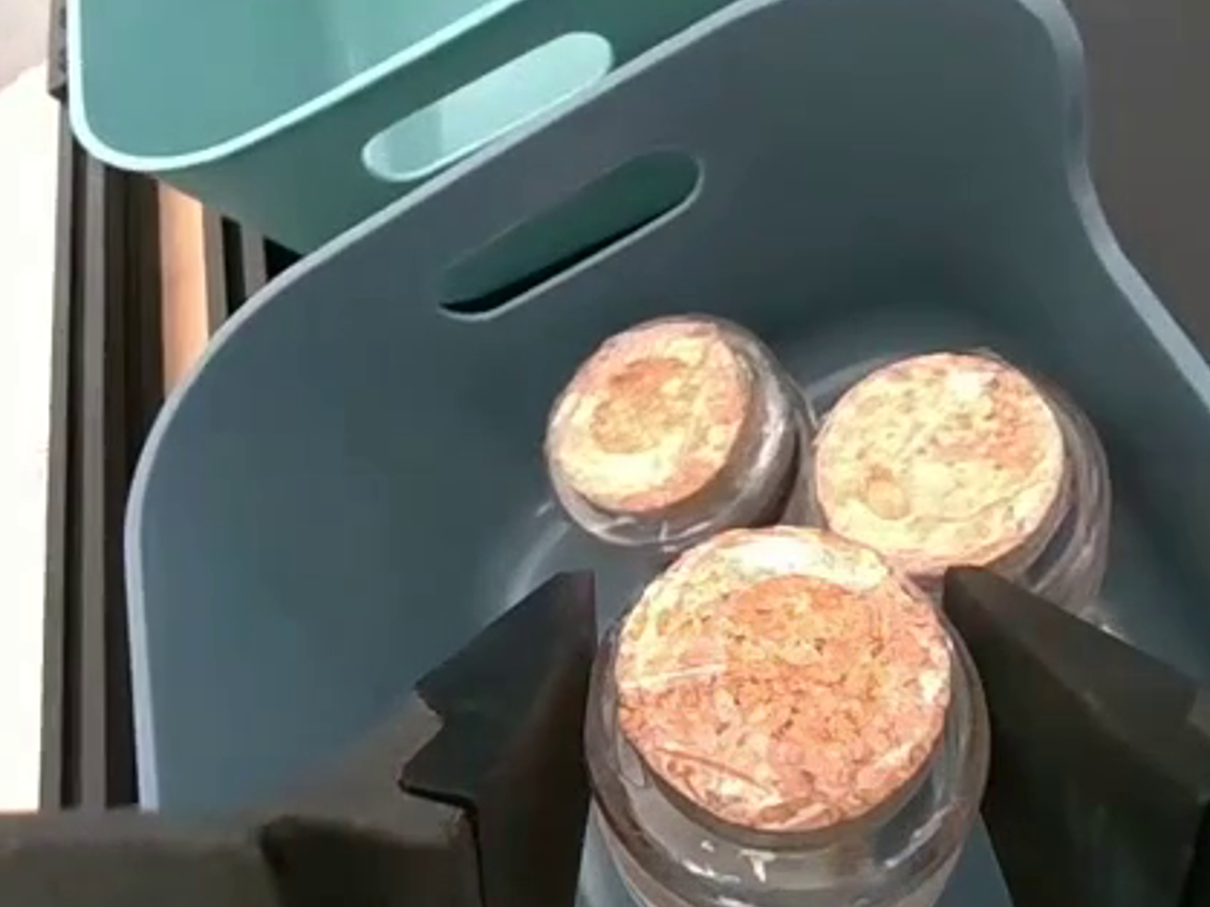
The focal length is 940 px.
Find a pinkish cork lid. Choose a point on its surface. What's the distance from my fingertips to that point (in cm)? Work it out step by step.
Where the fingertips would meet: at (761, 618), depth ≈ 11.0 cm
Pinkish cork lid: at (786, 665), depth ≈ 8.5 cm
Ahead = object depth - fingertip depth = 8.5 - 11.0 = -2.5 cm
Right of the fingertips ≈ 0.0 cm
Down from the fingertips ≈ 0.0 cm
Total distance = √(ahead² + right² + down²) = √((-2.5)² + 0.0² + 0.0²) = 2.5 cm
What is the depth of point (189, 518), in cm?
14.4
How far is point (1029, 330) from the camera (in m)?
0.156
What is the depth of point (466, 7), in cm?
26.8
